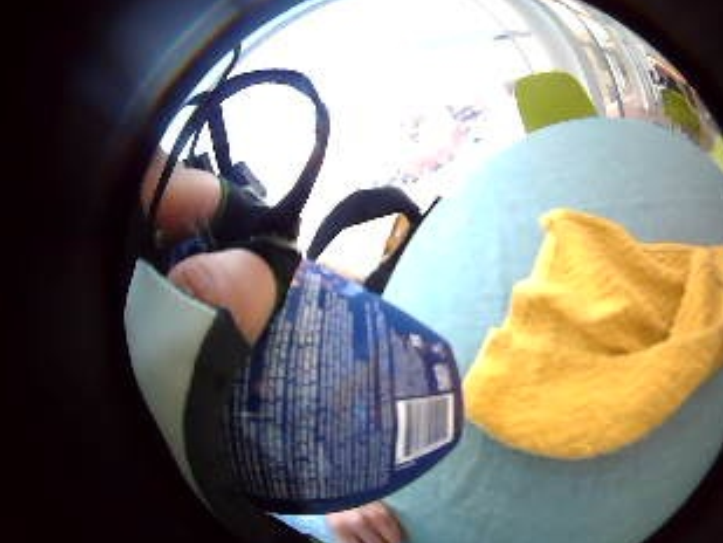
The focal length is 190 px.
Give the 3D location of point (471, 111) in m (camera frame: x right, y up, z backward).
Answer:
(1.729, 3.127, -2.361)

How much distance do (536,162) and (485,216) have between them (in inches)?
5.54

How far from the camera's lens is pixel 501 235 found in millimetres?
184

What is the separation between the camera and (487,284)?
0.17m

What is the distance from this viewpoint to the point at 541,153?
0.17 metres

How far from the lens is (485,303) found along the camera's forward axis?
165mm

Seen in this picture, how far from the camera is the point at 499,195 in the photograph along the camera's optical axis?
0.711ft

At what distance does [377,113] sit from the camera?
2543 mm

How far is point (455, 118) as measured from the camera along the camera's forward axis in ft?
8.31

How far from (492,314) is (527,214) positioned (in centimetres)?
13.7

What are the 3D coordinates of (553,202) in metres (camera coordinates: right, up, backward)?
(0.216, 0.089, -0.134)

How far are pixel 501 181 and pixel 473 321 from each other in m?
0.23

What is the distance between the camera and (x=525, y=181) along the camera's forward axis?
0.604ft

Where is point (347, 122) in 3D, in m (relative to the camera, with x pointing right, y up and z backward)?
(-0.436, 2.341, -2.535)

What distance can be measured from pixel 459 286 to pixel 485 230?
8.7 cm

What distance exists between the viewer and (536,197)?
0.517 feet

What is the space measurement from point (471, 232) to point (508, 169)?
149 mm
